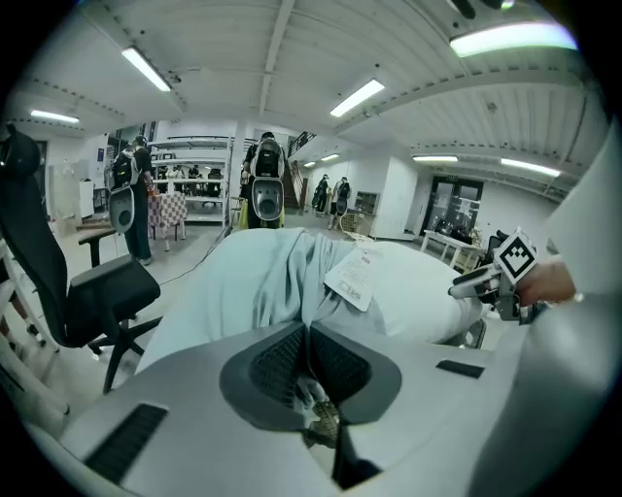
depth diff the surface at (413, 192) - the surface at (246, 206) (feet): 6.7
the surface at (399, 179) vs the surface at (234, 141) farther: surface at (399, 179)
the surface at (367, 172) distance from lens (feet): 13.3
